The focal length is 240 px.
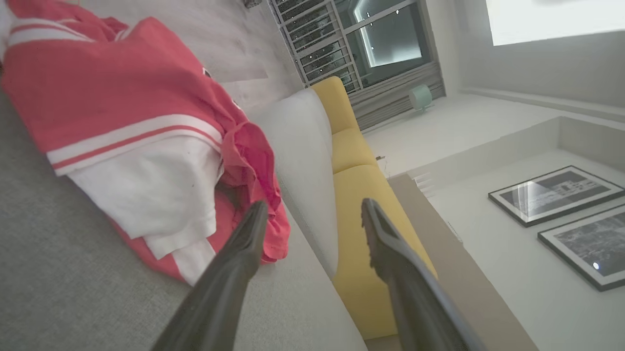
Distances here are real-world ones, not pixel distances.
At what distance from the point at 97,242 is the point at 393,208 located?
118.1cm

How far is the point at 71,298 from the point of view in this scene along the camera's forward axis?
13.6 cm

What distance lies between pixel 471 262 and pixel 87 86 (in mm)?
1385

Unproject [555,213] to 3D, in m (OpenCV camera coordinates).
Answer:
(1.503, 0.279, 1.397)

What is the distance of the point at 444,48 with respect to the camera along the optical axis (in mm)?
3294

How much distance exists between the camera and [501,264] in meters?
1.282

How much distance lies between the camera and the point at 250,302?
27.5 cm

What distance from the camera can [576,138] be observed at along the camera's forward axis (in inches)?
69.11

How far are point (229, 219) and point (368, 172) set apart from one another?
1.434m

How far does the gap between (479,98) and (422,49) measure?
1162 millimetres

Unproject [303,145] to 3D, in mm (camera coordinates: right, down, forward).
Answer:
(-28, -93, 969)

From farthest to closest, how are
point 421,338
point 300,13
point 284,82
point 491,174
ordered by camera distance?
1. point 300,13
2. point 284,82
3. point 491,174
4. point 421,338

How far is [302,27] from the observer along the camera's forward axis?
369.6cm

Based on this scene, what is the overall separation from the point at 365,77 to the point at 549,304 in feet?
11.514

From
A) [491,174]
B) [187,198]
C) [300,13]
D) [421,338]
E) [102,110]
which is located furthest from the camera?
[300,13]

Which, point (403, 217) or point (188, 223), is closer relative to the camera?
point (188, 223)

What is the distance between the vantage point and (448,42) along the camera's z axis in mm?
3265

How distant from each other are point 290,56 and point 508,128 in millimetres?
2976

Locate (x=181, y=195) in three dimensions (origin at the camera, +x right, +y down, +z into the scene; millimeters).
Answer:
(-98, 21, 181)

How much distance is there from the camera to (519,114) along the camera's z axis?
2.204 m

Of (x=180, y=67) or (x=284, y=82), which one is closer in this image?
(x=180, y=67)

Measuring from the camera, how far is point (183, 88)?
0.177 m

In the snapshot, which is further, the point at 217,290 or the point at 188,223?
the point at 188,223
